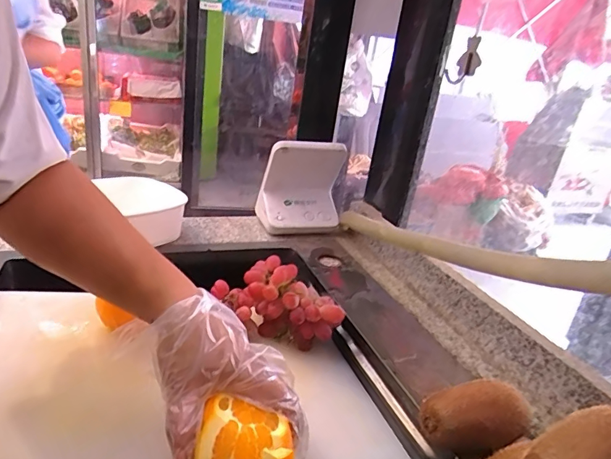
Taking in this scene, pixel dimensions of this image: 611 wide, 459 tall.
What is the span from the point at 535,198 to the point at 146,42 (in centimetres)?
249.7

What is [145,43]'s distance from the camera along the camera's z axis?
2.591m

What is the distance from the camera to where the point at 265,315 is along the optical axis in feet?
1.554

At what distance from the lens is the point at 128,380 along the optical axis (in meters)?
0.371

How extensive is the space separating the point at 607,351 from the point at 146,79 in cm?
279.9

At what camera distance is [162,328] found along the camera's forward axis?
30.1 cm

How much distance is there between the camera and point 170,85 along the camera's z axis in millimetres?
2648

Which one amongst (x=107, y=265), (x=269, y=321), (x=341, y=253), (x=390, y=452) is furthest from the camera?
(x=341, y=253)

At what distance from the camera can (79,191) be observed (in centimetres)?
35.4

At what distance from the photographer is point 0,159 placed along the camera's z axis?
303 mm

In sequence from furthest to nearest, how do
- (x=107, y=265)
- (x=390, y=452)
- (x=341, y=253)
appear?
(x=341, y=253) → (x=390, y=452) → (x=107, y=265)

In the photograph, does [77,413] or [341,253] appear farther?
[341,253]

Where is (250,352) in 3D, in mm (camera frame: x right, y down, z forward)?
(-40, 89, 313)

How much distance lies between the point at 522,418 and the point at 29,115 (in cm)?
42.3

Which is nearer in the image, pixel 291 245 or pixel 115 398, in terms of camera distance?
pixel 115 398

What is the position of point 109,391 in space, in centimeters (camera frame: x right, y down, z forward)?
(-16.3, 13.5, 35.3)

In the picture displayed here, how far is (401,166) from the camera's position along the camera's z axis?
0.639 meters

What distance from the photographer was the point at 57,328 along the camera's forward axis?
1.392 feet

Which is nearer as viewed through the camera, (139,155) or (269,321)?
(269,321)

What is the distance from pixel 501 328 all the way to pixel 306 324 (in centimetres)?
18.7

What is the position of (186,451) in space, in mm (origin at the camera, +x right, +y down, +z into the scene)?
(-76, 142, 275)

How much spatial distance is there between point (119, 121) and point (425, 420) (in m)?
2.782

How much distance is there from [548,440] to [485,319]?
215mm
